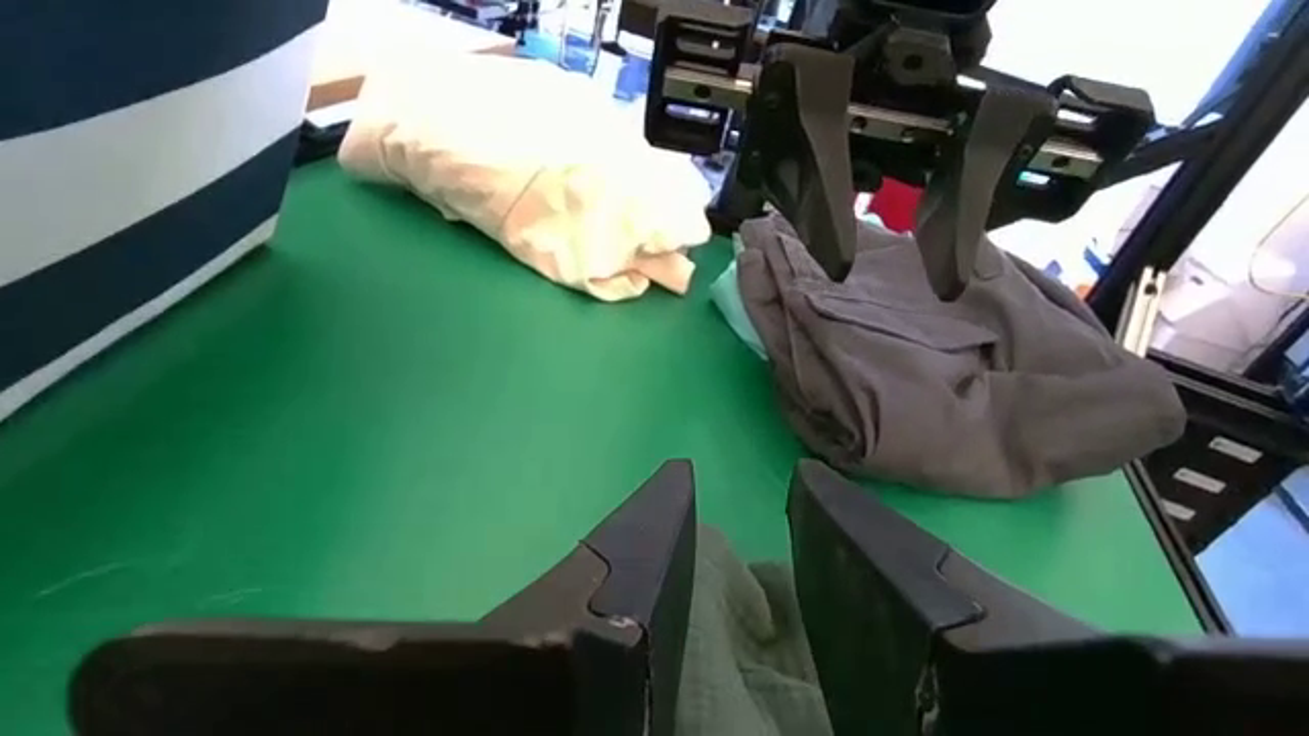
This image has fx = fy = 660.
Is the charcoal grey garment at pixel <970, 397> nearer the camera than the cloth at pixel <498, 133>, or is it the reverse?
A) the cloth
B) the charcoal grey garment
B
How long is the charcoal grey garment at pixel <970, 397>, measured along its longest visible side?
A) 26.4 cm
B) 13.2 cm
A
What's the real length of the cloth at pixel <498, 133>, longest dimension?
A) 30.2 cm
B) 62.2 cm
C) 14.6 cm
A
